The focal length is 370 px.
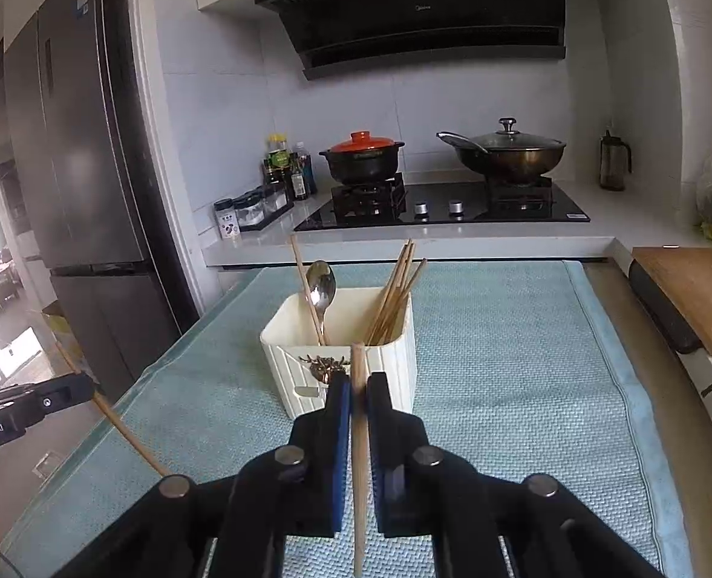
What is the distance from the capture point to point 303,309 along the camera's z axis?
19.21 inches

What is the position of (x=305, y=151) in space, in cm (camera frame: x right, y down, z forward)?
(-19.1, -51.5, 131.9)

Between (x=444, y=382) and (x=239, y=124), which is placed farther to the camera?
(x=239, y=124)

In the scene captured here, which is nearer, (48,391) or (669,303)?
(48,391)

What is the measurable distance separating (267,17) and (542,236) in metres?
1.215

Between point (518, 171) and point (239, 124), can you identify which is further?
point (239, 124)

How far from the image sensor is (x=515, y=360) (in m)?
0.486

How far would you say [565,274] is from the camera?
2.165 feet

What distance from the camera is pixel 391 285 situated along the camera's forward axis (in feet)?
1.517

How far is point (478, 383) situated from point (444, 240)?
381 millimetres

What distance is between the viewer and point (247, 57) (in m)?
1.100

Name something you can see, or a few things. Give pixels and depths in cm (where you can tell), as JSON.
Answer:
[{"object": "fridge", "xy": [72, 137], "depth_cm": 85.9}, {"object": "cream utensil holder", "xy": [392, 370]}, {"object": "metal spoon", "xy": [321, 288], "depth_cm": 47.0}, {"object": "pale wooden chopstick", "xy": [360, 470]}, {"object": "light blue cloth", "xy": [513, 349], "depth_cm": 50.8}]

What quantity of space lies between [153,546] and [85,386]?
0.204 meters

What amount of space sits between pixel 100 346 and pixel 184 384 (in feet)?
3.768

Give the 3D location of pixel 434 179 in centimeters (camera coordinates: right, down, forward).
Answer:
(28.1, -39.2, 126.9)

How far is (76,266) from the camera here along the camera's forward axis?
3.742 ft

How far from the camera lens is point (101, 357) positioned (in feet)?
4.521

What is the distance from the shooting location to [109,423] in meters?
0.466
